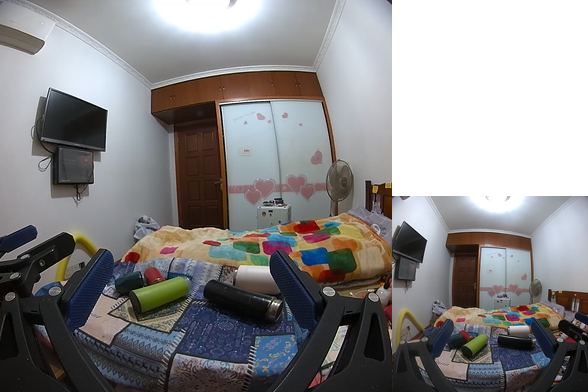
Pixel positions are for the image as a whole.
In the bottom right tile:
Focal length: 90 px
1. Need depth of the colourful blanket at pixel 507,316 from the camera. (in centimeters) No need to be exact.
Roughly 104 cm from the viewpoint.
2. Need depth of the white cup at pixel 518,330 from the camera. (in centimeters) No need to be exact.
Roughly 52 cm from the viewpoint.
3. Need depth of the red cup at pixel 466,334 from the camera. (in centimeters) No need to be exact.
Roughly 48 cm from the viewpoint.
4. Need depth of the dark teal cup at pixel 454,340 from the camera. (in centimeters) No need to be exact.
Roughly 41 cm from the viewpoint.
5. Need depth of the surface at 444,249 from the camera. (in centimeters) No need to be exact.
Roughly 221 cm from the viewpoint.
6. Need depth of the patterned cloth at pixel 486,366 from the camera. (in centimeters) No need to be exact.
Roughly 29 cm from the viewpoint.
